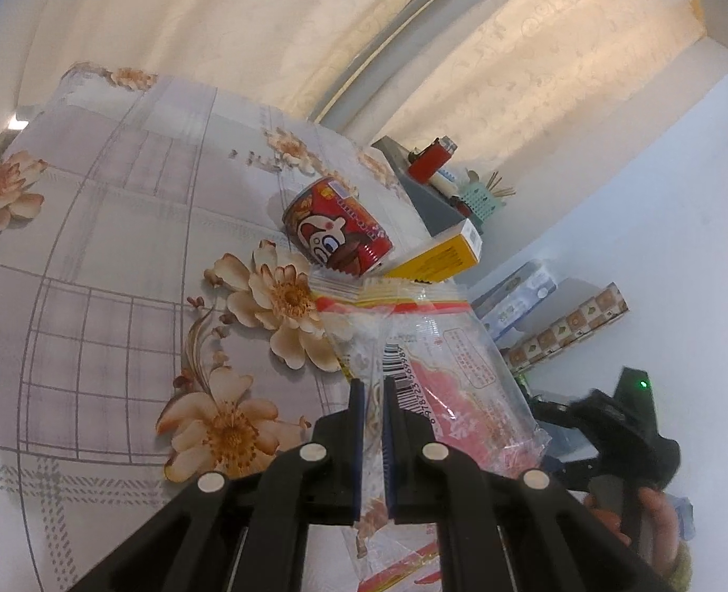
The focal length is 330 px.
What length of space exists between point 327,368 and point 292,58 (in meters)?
0.912

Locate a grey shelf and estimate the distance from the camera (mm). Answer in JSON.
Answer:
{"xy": [436, 200], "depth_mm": 1095}

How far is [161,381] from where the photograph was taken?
0.154 m

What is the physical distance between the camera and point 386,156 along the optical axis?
3.471ft

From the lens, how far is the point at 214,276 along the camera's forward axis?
22.2cm

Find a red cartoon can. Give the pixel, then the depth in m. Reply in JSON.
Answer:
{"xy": [338, 229], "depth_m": 0.274}

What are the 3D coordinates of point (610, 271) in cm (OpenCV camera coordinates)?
(133.2, -14.8, 137.2)

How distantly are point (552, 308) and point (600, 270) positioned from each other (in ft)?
1.199

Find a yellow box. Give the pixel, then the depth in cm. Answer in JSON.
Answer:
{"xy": [441, 258], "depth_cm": 26.6}

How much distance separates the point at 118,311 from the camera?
155mm

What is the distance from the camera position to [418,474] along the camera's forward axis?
7.3cm

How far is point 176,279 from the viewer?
198 millimetres

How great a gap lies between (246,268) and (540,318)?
178.4cm

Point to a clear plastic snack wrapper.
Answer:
(451, 379)

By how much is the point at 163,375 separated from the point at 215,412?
0.038 meters

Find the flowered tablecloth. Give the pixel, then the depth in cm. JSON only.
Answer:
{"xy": [103, 274], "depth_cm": 15.7}

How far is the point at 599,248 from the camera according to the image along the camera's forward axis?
1.391 meters

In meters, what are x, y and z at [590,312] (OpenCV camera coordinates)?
(1.115, 0.069, 1.306)

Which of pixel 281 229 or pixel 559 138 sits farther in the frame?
pixel 559 138

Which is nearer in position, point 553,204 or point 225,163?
point 225,163

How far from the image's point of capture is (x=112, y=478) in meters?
0.103

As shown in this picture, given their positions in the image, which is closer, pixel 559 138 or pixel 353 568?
pixel 353 568
